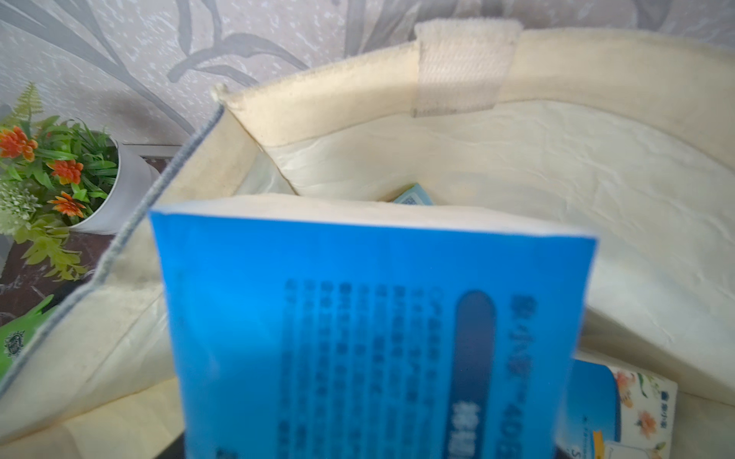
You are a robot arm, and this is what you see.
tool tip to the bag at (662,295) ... 18.5 cm.
